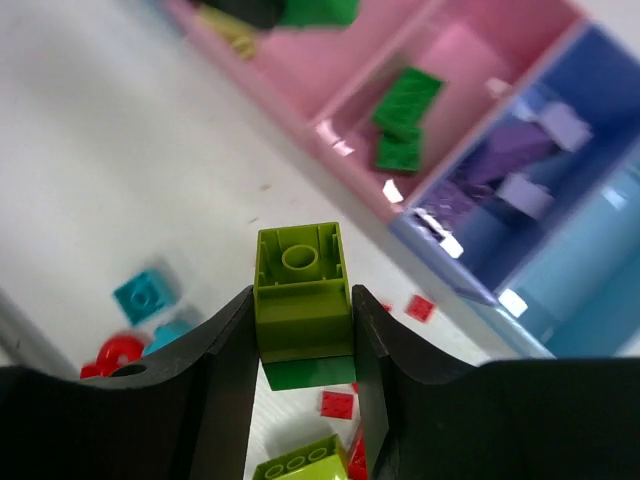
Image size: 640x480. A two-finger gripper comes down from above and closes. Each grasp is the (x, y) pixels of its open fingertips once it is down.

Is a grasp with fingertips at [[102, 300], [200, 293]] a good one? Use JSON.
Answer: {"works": true}

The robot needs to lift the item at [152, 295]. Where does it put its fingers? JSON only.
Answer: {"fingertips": [[122, 315], [179, 278]]}

